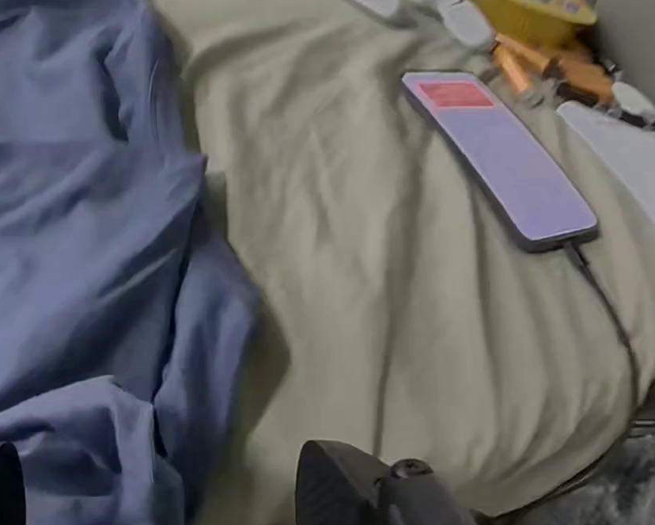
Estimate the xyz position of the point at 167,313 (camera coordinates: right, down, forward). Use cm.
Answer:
(-6.1, 2.0, 16.4)

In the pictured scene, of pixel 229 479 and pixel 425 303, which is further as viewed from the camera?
pixel 425 303

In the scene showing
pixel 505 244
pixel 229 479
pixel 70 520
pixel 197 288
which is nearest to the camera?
pixel 70 520

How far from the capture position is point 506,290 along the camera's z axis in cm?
22.1

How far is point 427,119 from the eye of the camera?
0.297 meters

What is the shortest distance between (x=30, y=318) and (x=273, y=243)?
0.363 ft

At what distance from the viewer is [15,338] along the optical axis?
0.137 metres

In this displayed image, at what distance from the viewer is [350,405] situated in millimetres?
168

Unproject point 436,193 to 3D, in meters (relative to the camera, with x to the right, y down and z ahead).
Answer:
(0.062, -0.037, 0.251)

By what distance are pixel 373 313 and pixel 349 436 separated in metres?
0.054

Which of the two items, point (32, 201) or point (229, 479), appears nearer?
point (229, 479)

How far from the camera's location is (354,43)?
34.8 cm

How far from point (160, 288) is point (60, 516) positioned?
0.308 feet

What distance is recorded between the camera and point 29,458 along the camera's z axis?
11.8 cm

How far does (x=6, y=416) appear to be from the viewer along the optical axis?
0.123 meters

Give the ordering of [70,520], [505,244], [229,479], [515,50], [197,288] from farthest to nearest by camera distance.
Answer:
[515,50]
[505,244]
[197,288]
[229,479]
[70,520]

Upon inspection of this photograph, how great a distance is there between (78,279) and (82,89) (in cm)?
14.7

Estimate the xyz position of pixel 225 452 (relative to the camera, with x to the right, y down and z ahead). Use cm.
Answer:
(-3.2, 6.7, 14.7)

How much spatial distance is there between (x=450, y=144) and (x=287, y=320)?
170mm

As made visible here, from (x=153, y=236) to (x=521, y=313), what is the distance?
17.5 cm

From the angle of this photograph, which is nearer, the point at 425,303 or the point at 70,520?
the point at 70,520

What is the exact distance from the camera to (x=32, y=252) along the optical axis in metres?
0.166

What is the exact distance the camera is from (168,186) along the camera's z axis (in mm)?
194
